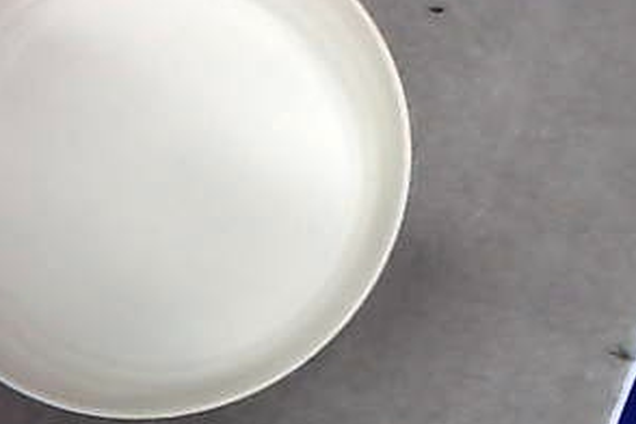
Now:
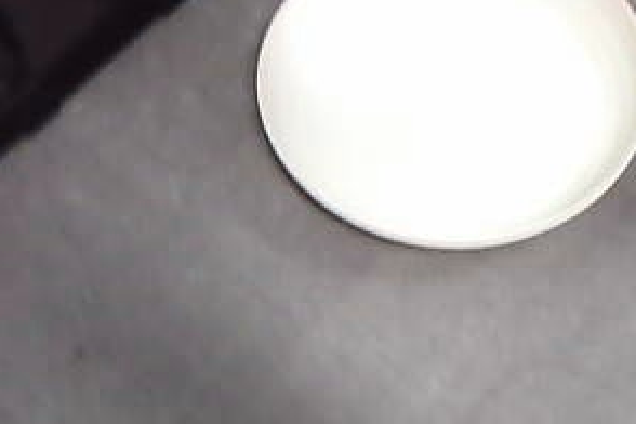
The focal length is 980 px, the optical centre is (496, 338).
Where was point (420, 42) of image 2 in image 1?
[93, 102]
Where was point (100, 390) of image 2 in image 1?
out of view
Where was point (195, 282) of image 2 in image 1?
out of view
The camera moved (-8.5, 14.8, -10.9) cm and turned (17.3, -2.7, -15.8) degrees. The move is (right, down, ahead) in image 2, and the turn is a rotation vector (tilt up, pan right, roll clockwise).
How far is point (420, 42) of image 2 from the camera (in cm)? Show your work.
Match in image 1: (93, 102)
Lens distortion: small
Corrected for the turn = (93, 102) rotated by (-17.3, 2.7, 15.8) degrees = (196, 312)
Shift in y = 312 - 42 = 270 px
Pixels from centre = 312 - 338 = -26 px
Depth = (focal length * move down - pixels from centre * move ahead) / shift = (980 * 14.8 - (-26) * (-10.9)) / 270 = (14504 - 283.4) / 270 = 14220.6 / 270 = 52.7 cm
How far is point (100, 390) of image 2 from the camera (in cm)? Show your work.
Match in image 1: out of view, so can't triangulate
Depth by eye: about 45.5 cm
